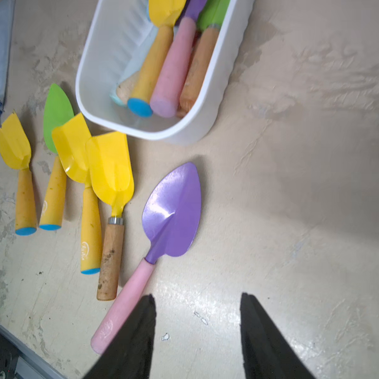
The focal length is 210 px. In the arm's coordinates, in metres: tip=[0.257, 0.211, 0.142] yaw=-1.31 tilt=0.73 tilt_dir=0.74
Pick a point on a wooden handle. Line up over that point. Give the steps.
Wooden handle: at (111, 259)
Where the gripper would land: (246, 264)
Error right in the image ~ -0.154 m
Error up in the image ~ -0.003 m
Image right, in the arm's axes = (cos(yaw), sin(yaw)) = (cos(-1.31), sin(-1.31)) = (0.258, -0.966)
Image up, in the arm's axes = (-sin(yaw), cos(yaw)) = (0.966, 0.258)
Move = error right * image right + error up * image up = -0.154 * (0.258, -0.966) + (-0.003) * (0.966, 0.258) = (-0.043, 0.148) m
New position = tip + move = (0.257, 0.211) + (-0.043, 0.148) = (0.214, 0.359) m
Distance to move = sqrt((-0.043)**2 + 0.148**2) = 0.154 m
Lined up to begin with (within 0.02 m)? 0.154 >= 0.02, so no
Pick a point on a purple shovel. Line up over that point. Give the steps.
Purple shovel: at (173, 213)
Where the gripper would land: (246, 264)
Error right in the image ~ -0.081 m
Error up in the image ~ 0.047 m
Image right, in the arm's axes = (cos(yaw), sin(yaw)) = (cos(-1.31), sin(-1.31)) = (0.258, -0.966)
Image up, in the arm's axes = (-sin(yaw), cos(yaw)) = (0.966, 0.258)
Move = error right * image right + error up * image up = -0.081 * (0.258, -0.966) + 0.047 * (0.966, 0.258) = (0.025, 0.090) m
New position = tip + move = (0.257, 0.211) + (0.025, 0.090) = (0.282, 0.301) m
Distance to move = sqrt(0.025**2 + 0.090**2) = 0.093 m
Lined up to begin with (within 0.02 m)? 0.093 >= 0.02, so no
